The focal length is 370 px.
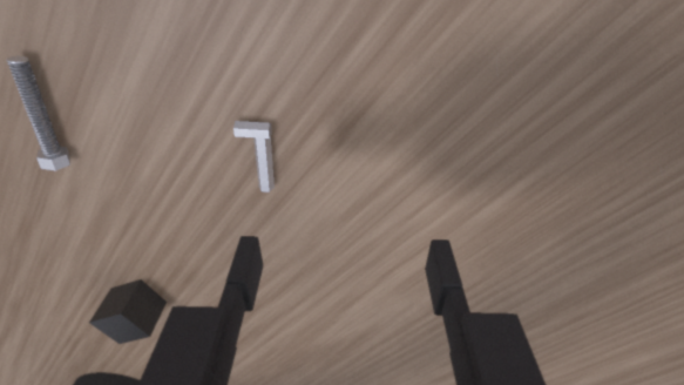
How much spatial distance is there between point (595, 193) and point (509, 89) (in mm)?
85

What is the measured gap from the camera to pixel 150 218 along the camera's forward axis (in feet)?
0.74

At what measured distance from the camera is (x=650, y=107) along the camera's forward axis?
172mm

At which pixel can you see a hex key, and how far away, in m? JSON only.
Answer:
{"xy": [262, 149], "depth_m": 0.183}

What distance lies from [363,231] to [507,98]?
0.354 feet

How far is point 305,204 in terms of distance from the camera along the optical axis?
214 mm

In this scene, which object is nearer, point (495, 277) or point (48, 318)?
point (495, 277)

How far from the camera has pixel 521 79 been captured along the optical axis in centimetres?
16.6

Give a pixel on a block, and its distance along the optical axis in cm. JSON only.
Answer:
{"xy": [129, 312], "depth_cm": 24.5}

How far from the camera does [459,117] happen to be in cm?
17.8

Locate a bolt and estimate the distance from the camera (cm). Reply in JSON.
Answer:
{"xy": [38, 115], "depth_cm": 17.4}

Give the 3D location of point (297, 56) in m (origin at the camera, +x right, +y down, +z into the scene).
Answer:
(-0.020, -0.060, 0.162)

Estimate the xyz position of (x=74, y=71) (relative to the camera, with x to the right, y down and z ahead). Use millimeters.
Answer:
(-124, -56, 169)

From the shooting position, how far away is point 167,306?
28.1cm

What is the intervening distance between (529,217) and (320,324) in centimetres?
17.0

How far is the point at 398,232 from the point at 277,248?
78mm

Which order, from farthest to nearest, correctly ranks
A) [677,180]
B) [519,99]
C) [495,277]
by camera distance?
[495,277]
[677,180]
[519,99]

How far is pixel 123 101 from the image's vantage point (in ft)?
0.58

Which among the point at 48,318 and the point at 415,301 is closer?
the point at 415,301

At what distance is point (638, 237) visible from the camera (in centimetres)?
22.2
